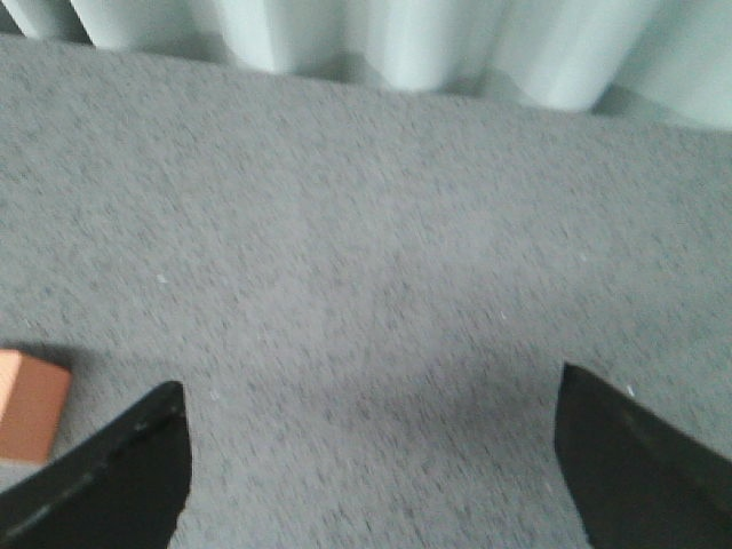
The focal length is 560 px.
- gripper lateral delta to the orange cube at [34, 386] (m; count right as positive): -0.196
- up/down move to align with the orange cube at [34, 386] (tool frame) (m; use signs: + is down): 0.114
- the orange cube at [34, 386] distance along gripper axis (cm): 18.6
